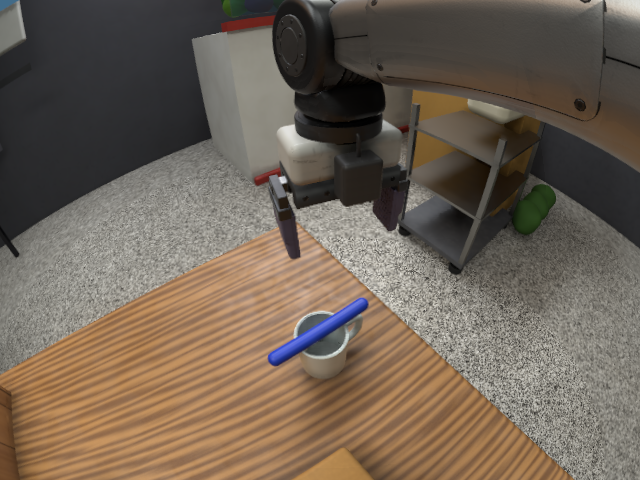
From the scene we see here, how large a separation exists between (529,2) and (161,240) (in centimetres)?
222.0

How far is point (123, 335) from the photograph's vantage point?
44.0cm

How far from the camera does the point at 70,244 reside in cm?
193.6

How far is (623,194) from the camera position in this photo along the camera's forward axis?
1.575 meters

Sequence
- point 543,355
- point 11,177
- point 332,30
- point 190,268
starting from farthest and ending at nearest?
point 11,177 → point 190,268 → point 543,355 → point 332,30

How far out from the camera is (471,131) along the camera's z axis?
4.306 feet

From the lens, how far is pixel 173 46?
232.3cm

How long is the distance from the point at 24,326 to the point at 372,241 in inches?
104.99

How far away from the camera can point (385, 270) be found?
162.3 centimetres

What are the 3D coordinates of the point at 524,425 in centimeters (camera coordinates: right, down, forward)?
(91.9, 83.4, 88.7)

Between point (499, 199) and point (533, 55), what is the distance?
1.602 meters

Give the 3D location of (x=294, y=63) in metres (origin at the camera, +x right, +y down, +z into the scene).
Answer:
(-0.017, -0.116, 0.166)

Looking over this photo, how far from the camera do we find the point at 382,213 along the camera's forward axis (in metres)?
0.298

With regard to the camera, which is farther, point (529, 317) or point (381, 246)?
point (381, 246)

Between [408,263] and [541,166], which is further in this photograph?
[541,166]

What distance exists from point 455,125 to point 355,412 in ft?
4.896

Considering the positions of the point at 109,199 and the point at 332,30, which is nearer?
the point at 332,30

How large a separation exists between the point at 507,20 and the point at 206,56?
8.818ft

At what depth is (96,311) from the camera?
1.439 metres

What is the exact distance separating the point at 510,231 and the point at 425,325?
3.592ft

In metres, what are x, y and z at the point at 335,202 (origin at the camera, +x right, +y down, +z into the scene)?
(0.114, -0.275, 2.116)

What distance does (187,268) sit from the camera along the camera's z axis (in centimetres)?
169.6

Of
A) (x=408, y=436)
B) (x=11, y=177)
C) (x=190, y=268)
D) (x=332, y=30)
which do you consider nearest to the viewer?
(x=332, y=30)
